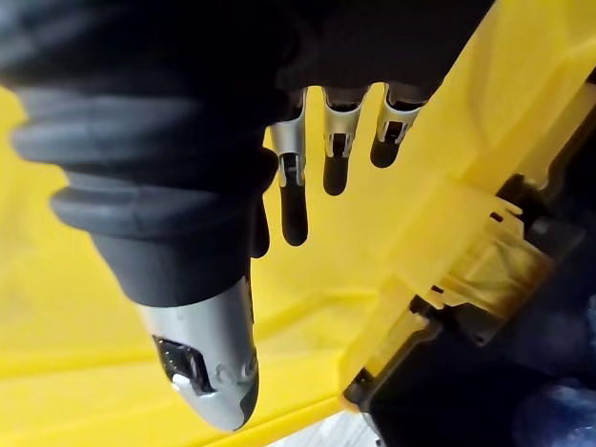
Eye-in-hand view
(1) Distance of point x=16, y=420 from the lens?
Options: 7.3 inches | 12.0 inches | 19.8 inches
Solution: 7.3 inches
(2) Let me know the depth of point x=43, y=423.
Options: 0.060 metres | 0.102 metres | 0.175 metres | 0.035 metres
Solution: 0.175 metres
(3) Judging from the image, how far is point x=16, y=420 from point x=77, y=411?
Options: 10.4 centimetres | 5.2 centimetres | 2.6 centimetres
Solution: 5.2 centimetres
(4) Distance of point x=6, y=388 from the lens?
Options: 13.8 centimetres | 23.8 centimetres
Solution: 13.8 centimetres
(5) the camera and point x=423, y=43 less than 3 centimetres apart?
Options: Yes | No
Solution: No
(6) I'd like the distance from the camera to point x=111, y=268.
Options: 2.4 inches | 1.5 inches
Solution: 2.4 inches
